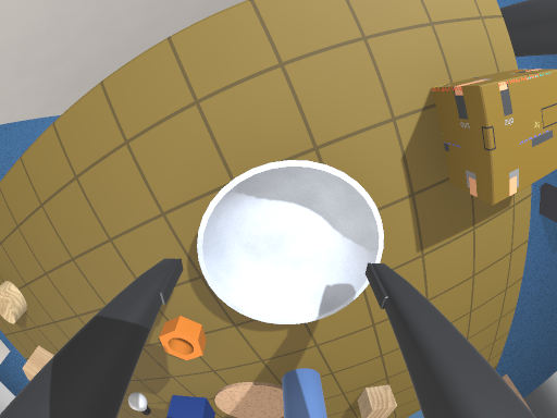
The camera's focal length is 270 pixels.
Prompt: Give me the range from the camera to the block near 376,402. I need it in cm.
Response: 21.7 centimetres

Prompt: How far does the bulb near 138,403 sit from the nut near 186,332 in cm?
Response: 16.4 centimetres

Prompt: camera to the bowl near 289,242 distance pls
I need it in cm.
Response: 16.2 centimetres

